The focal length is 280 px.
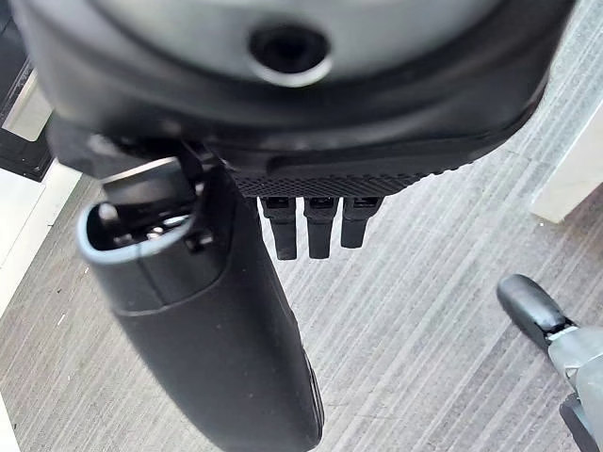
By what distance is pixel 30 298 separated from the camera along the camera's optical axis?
1352mm

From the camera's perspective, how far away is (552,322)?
0.489m

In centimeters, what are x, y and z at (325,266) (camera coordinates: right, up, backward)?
(6.1, -7.6, -70.6)

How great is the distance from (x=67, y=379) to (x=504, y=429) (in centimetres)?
143.8

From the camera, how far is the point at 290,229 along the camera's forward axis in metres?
0.167

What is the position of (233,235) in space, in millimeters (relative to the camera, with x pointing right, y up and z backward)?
(-14, 0, -59)

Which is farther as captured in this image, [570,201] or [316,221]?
[570,201]

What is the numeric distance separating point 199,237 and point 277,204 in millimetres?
86

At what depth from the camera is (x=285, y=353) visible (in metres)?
0.074

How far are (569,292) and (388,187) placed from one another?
1.951ft

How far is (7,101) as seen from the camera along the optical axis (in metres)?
1.021

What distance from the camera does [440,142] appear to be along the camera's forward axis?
60mm

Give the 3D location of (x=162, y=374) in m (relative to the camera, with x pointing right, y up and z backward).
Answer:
(-0.030, -0.030, -0.061)

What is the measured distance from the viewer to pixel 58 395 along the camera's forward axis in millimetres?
1123

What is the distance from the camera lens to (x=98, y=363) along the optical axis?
1.040 metres

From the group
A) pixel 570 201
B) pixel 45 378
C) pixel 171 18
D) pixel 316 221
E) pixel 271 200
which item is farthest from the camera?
pixel 45 378

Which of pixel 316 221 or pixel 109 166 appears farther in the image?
pixel 316 221

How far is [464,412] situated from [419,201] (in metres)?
0.417

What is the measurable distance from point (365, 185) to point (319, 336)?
63.9cm

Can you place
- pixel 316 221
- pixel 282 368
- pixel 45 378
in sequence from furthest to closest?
pixel 45 378 > pixel 316 221 > pixel 282 368

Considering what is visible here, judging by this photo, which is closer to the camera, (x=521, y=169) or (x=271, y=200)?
(x=271, y=200)

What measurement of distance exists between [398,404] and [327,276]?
0.300 metres

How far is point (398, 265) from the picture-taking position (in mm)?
626
